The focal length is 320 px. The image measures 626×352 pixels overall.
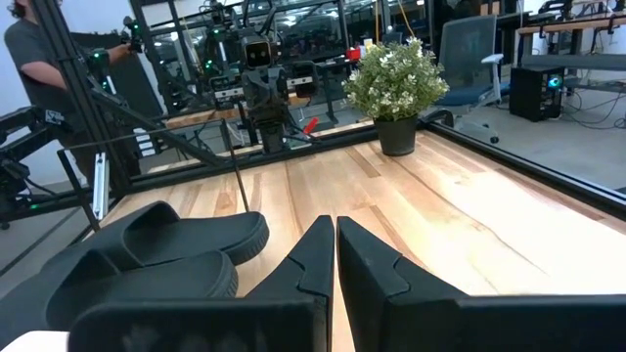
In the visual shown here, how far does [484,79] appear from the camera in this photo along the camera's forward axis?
2.96 metres

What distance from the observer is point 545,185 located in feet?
1.47

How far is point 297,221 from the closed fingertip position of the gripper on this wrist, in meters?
0.37

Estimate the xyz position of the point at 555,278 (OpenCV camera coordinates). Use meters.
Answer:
(0.228, 0.096, 0.295)

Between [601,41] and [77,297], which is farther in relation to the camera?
[601,41]

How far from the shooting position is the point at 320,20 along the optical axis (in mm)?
4515

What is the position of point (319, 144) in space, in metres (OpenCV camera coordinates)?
(0.018, -0.074, 0.764)

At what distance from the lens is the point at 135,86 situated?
1878 mm

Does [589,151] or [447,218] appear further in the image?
[589,151]

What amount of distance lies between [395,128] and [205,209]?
1.260 feet

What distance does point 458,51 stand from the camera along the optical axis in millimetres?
3090

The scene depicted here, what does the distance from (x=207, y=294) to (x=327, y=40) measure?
4.82 meters

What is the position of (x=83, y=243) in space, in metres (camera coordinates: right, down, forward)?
(-0.216, 0.065, 0.299)

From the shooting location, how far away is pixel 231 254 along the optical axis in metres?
0.31

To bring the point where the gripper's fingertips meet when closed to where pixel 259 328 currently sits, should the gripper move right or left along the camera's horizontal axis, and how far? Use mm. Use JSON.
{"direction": "left", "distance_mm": 16}

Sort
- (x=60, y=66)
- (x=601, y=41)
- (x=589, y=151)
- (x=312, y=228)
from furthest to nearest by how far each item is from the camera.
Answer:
(x=601, y=41), (x=589, y=151), (x=60, y=66), (x=312, y=228)

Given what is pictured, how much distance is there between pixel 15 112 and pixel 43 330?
79.1 cm

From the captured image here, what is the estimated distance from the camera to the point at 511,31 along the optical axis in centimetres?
382.4

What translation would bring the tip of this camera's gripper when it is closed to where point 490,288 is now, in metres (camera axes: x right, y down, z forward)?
(0.157, 0.088, 0.188)

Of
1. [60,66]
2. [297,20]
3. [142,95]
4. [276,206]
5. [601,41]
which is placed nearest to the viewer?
[276,206]

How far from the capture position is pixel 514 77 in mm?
3445

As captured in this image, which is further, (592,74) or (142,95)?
(592,74)

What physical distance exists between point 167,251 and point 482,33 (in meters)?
3.41

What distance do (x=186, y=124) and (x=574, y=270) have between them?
166.8 cm

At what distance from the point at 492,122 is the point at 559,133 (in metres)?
0.66

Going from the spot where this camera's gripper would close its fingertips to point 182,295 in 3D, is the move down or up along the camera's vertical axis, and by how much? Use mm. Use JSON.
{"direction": "down", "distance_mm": 78}

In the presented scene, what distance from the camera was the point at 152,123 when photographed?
69.1 cm
